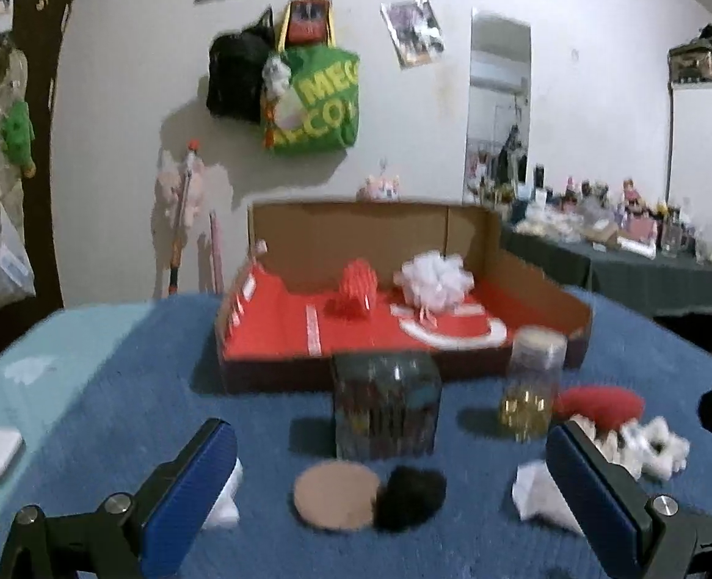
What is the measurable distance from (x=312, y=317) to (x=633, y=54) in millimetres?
2153

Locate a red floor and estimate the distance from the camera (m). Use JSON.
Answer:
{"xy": [283, 329], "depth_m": 0.415}

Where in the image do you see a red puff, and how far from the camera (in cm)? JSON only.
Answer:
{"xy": [359, 286], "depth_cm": 45.0}

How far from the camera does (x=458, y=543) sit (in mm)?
163

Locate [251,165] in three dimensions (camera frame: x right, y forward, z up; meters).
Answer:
(-0.384, 1.292, 0.453)

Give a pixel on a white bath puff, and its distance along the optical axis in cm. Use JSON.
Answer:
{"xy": [436, 279], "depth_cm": 48.5}

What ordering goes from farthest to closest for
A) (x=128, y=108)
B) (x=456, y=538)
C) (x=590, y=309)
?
(x=128, y=108), (x=590, y=309), (x=456, y=538)

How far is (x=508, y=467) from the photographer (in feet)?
0.72

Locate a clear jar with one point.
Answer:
(533, 391)

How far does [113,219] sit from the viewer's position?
4.139ft

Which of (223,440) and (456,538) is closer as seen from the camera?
(223,440)

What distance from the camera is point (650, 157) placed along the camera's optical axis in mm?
1479

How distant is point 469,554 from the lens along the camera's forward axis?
6.07 inches

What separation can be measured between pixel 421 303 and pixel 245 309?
0.719ft

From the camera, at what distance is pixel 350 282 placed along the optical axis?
45.5 centimetres

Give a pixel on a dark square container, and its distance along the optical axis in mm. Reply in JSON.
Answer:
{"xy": [386, 409], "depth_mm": 222}

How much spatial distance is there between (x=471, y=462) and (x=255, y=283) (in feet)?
1.13

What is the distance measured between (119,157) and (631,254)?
186.1cm

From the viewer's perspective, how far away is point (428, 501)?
17.1 centimetres

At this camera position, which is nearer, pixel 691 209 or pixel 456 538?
pixel 456 538

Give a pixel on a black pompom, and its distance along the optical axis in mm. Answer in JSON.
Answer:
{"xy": [411, 498], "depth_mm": 172}

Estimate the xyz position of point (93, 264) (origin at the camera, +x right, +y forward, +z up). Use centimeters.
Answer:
(-109.9, 129.4, 12.2)

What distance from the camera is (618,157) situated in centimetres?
146.2
